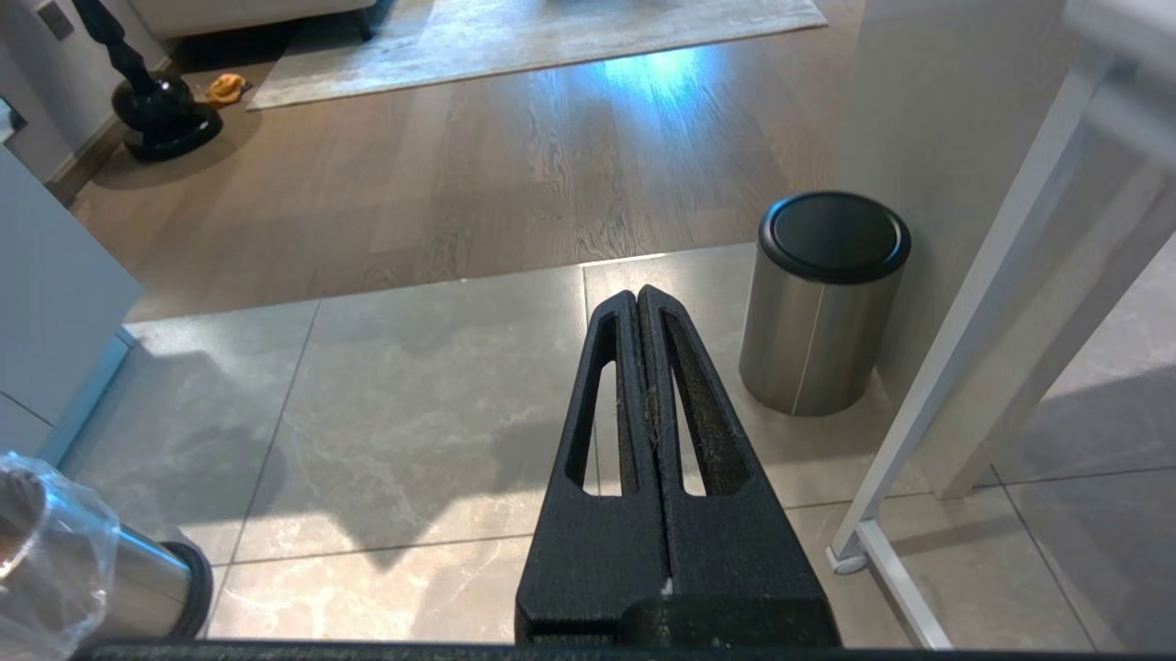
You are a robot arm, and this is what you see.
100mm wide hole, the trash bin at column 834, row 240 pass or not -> no
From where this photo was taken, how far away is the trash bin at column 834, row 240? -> 829mm
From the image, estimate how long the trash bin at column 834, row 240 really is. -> 355mm
